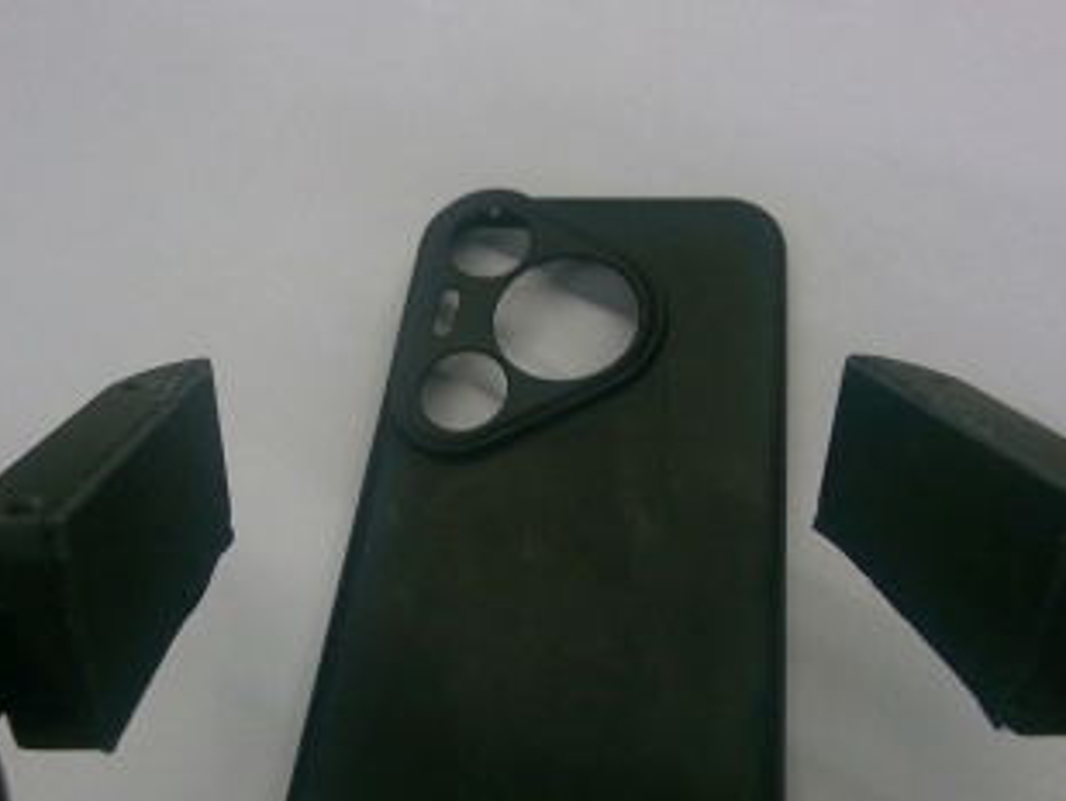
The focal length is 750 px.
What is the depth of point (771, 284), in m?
0.15
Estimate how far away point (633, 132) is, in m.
0.18
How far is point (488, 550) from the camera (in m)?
0.13
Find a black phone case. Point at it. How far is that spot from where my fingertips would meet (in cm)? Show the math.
Where the fingertips would meet: pixel (530, 457), depth ≈ 11.2 cm
Black phone case: pixel (550, 678), depth ≈ 12.2 cm
Ahead = object depth - fingertip depth = 12.2 - 11.2 = 1.0 cm
Right of the fingertips ≈ 0.4 cm
Down from the fingertips ≈ 3.6 cm
Distance = sqrt(ahead^2 + right^2 + down^2) = sqrt(1.0^2 + 0.4^2 + 3.6^2) = 3.8 cm
